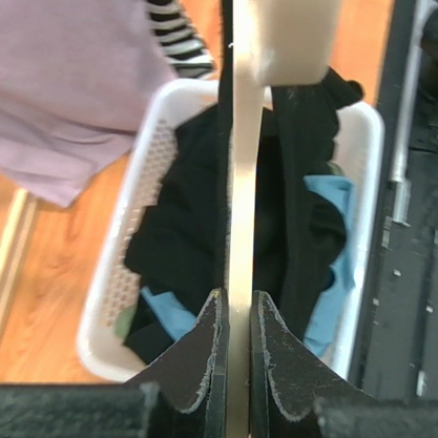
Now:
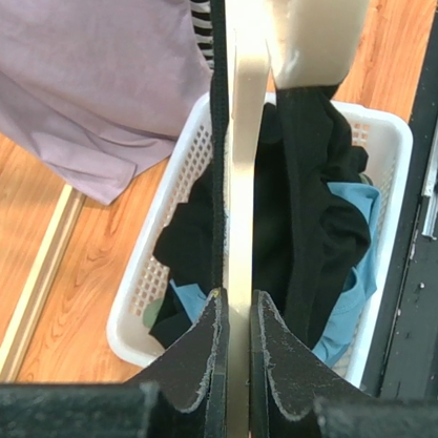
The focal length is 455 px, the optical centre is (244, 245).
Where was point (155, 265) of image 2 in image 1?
[124, 272]
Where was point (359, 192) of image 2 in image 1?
[332, 185]
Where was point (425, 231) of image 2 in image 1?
[397, 218]
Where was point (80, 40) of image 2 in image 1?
[22, 33]
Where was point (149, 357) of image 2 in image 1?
[122, 370]
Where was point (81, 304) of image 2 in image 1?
[46, 315]
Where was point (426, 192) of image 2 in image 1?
[396, 177]
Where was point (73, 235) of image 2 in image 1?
[30, 242]
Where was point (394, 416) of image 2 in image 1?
on the gripper
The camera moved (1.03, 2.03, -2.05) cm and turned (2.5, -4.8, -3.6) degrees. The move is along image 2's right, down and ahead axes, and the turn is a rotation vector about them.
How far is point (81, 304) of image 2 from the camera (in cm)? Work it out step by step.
Same point in image 1: (46, 315)
Lens distortion: small
Corrected for the turn = (46, 315) rotated by (-2.5, 4.8, 3.6) degrees = (84, 322)
Disparity in y = 322 − 304 = 18 px
Pixels from centre = 322 − 245 = 77 px
Depth = (focal length × move down − pixels from centre × move ahead) / disparity = (455 × 2.03 − 77 × (-2.05)) / 18 = (923.65 − (-157.85)) / 18 = 1081.5 / 18 = 60.1 cm
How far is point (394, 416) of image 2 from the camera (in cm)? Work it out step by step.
Same point in image 1: it moves with the camera, so can't triangulate
Depth ≈ 3.3 cm
